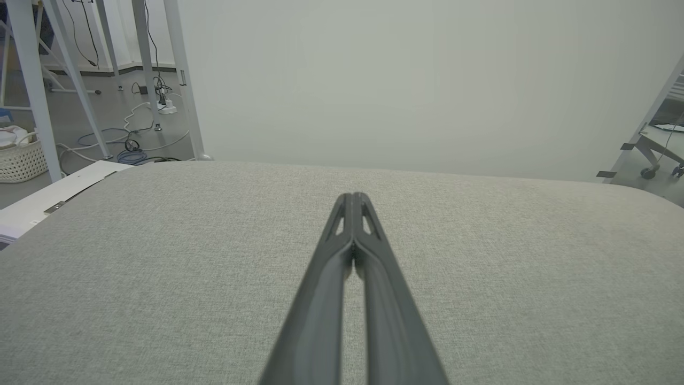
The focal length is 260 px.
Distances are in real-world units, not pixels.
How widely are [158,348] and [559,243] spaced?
428 millimetres

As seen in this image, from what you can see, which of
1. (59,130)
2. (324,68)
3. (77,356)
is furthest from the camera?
(59,130)

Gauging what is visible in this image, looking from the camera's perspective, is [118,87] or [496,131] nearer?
[496,131]

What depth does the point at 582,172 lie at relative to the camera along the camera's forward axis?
74.0 cm

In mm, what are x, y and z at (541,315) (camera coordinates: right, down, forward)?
(182, 121, 229)

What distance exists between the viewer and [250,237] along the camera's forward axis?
285mm

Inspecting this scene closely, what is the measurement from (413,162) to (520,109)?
0.949ft

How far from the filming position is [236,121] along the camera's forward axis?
2.160 ft

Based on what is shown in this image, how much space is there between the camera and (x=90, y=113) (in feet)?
3.438

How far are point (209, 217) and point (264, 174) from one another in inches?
4.87

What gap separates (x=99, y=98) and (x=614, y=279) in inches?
106.91

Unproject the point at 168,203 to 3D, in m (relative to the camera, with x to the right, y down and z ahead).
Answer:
(-0.222, 0.027, 0.330)

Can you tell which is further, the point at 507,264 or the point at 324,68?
the point at 324,68

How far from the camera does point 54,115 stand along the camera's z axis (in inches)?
60.76

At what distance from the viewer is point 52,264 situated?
24.1 cm

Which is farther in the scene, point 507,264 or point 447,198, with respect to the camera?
point 447,198

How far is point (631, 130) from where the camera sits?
0.669 meters

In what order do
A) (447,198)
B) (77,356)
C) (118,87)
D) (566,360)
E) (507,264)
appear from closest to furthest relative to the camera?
1. (77,356)
2. (566,360)
3. (507,264)
4. (447,198)
5. (118,87)

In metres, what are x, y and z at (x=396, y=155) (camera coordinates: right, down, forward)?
(0.149, -0.072, 0.703)

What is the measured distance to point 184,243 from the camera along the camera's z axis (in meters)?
0.272

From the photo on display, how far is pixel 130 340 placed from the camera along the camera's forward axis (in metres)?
0.189

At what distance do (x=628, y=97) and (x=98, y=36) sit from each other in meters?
3.232

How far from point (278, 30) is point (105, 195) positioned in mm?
441
